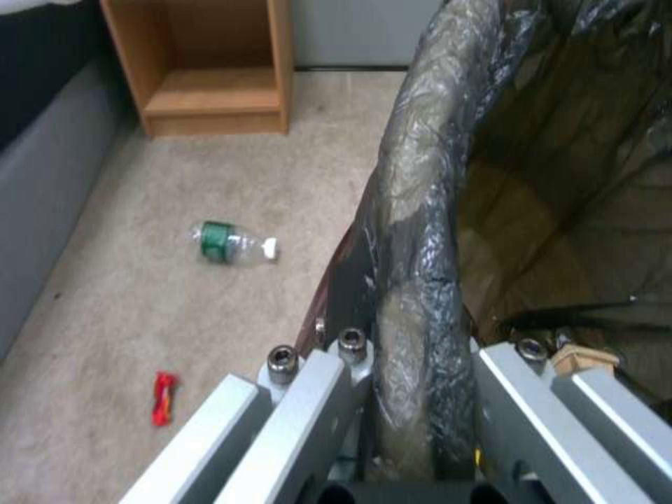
The distance from the small red wrapper located at (163, 398) to the green label located at (215, 242) is 23 centimetres.
From the image, the width of the green label located at (215, 242) is estimated at 5 centimetres.
